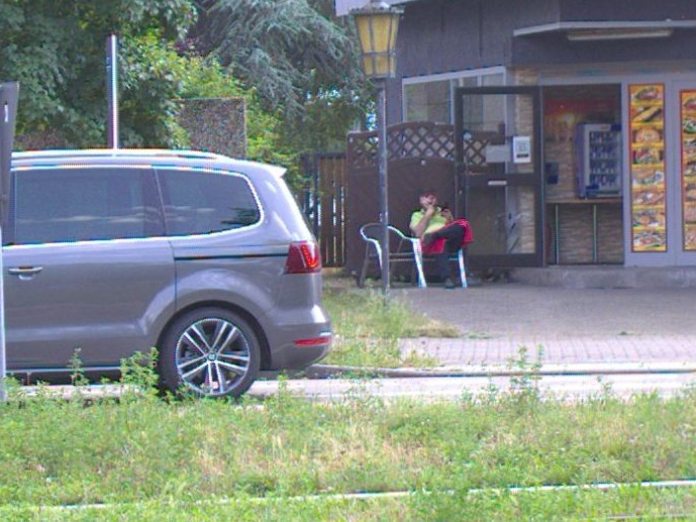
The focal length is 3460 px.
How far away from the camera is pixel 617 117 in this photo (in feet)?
136

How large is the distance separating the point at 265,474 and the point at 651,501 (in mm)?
1904

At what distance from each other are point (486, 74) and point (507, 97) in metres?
3.18

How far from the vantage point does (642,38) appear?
39.4 m

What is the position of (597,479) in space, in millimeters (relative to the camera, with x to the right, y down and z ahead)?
(1173, 1020, 16363)

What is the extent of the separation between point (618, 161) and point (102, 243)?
18925 millimetres

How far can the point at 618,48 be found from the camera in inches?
1562

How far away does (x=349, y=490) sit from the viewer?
633 inches

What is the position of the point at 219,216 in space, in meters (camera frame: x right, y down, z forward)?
(-0.85, -0.29, 22.87)

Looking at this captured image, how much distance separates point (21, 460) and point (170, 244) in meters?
6.68

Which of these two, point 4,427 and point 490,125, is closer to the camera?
point 4,427

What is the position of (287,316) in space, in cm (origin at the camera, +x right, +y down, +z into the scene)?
(-40, 37, 2287)

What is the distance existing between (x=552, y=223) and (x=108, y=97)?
7822 millimetres

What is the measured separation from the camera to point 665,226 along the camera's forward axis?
1564 inches

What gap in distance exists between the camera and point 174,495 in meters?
15.7

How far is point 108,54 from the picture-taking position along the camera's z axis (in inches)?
1339

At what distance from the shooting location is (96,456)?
16.3 metres

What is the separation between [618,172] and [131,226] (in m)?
18.9

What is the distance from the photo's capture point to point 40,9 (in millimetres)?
33121
